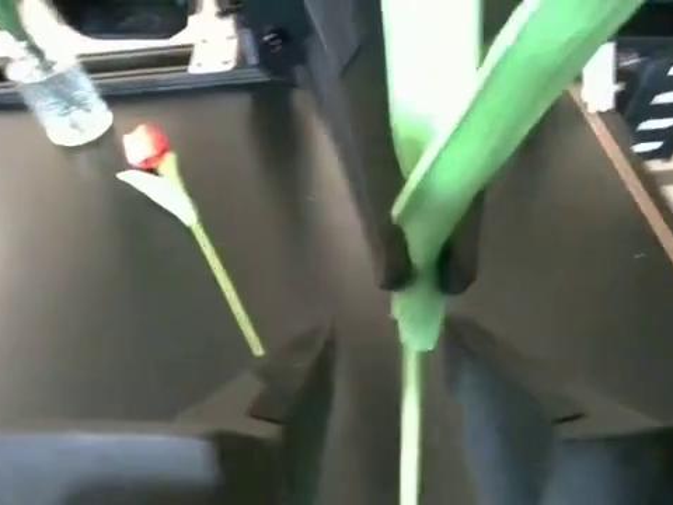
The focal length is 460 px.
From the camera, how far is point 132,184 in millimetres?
448

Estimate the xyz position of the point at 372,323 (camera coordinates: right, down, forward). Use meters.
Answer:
(0.028, 0.055, 0.351)

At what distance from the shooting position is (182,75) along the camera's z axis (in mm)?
543

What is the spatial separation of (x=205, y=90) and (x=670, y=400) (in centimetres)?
54.6

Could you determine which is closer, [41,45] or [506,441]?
[506,441]

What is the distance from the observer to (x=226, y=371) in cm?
33.5

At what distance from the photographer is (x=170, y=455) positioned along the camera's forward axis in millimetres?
34

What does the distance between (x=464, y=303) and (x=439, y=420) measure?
0.094m

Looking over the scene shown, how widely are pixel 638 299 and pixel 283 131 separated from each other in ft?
1.211

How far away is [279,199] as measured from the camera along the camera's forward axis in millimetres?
434

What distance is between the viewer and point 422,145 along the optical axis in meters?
0.076

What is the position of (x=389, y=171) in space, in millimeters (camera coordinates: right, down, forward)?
(9, -13, 75)

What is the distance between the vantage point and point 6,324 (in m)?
0.373

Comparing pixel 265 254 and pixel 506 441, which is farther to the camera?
pixel 265 254

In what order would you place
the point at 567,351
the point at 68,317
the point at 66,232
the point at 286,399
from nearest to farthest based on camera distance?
the point at 286,399 → the point at 567,351 → the point at 68,317 → the point at 66,232

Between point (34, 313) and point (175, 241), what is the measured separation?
125mm

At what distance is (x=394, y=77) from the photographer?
7.6 cm
